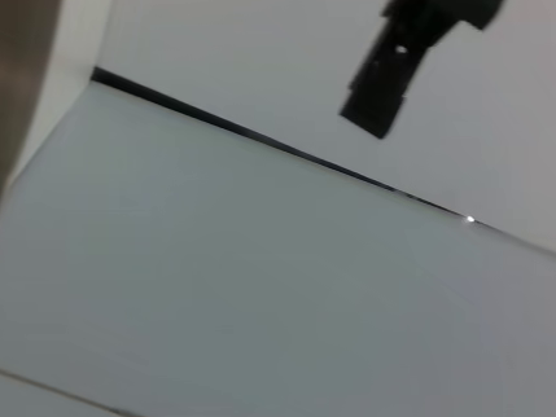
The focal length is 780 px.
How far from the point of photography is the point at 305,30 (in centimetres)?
79.4

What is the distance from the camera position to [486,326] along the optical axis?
0.76m

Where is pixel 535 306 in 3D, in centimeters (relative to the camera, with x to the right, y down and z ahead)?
(26.0, 9.9, 81.2)

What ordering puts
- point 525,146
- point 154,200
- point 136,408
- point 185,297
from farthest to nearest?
point 525,146 → point 154,200 → point 185,297 → point 136,408

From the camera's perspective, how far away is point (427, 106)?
0.82 m

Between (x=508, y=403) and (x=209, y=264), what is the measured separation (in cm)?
28.2

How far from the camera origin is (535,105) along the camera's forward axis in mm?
806

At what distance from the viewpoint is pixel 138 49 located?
0.83m

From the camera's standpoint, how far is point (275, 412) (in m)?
0.59

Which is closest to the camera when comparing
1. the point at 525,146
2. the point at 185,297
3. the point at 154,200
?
the point at 185,297

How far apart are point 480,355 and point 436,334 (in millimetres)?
43

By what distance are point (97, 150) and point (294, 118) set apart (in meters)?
0.22

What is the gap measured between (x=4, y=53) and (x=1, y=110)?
0.02 m

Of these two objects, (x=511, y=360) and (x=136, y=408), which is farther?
(x=511, y=360)

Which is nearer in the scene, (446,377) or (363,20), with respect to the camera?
(446,377)

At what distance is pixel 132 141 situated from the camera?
0.80 metres

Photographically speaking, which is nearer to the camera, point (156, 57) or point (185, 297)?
point (185, 297)

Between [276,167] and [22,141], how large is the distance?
587 mm

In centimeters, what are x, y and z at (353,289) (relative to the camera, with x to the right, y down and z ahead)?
(7.0, 7.5, 73.3)

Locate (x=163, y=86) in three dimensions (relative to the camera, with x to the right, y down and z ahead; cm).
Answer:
(-12.5, -13.4, 85.6)

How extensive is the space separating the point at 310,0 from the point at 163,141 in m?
0.21

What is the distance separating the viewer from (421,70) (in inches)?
31.53

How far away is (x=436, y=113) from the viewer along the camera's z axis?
2.712 ft
